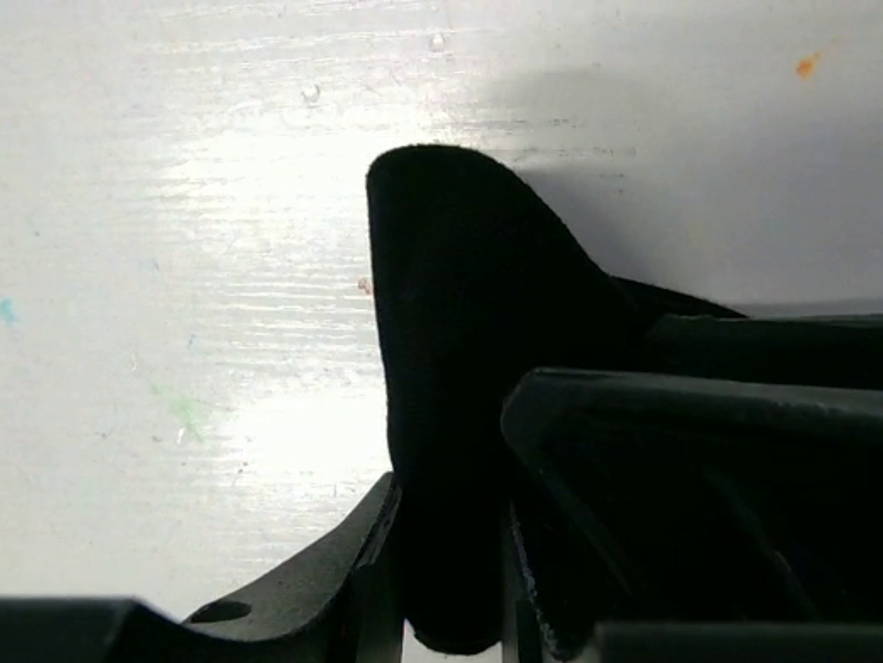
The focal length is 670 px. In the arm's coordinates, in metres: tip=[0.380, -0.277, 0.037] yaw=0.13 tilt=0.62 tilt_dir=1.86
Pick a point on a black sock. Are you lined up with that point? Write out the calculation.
Black sock: pixel (471, 340)
Going straight down, the gripper lands at: (458, 491)
Gap right in the image ≈ 0.004 m
Gap up in the image ≈ 0.035 m
Image right, in the arm's axes = (cos(yaw), sin(yaw)) = (cos(0.13), sin(0.13)) = (0.992, 0.130)
Image up, in the arm's axes = (-sin(yaw), cos(yaw)) = (-0.130, 0.992)
Move = gap right × image right + gap up × image up = 0.004 × (0.992, 0.130) + 0.035 × (-0.130, 0.992) = (-0.001, 0.035) m
Goal = tip + move = (0.380, -0.277) + (-0.001, 0.035) = (0.379, -0.242) m
Length of the move = √((-0.001)² + 0.035²) = 0.035 m
Lined up (within 0.02 m)? 0.035 ≥ 0.02, so no
